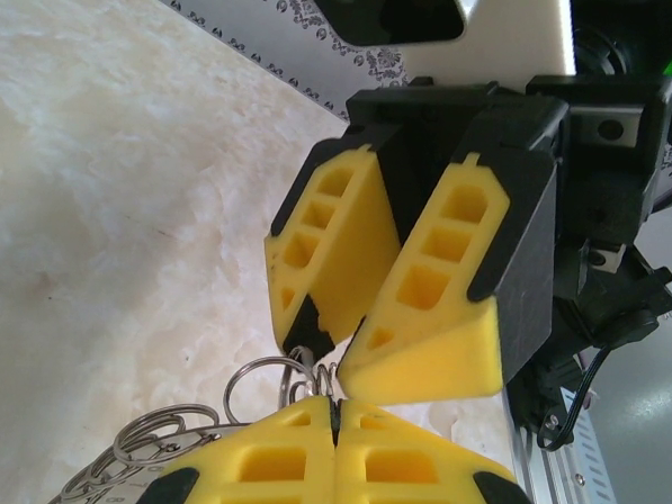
Is it more than 10 cm from the camera to the spot at pixel (80, 460)?
(a) No
(b) Yes
b
is the spot at pixel (12, 198) more distant from the lens than the spot at pixel (546, 279)
(a) No
(b) Yes
b
Which has the larger distance to the camera, the spot at pixel (426, 330) or the spot at pixel (221, 77)?
(a) the spot at pixel (221, 77)
(b) the spot at pixel (426, 330)
a
In this picture, how far from the camera is the spot at pixel (2, 253)?
(a) 7.3 cm
(b) 23.6 cm
(c) 13.2 cm
b
What distance separates the spot at pixel (118, 376) from the camera?
(a) 12.3 cm
(b) 23.0 cm
b
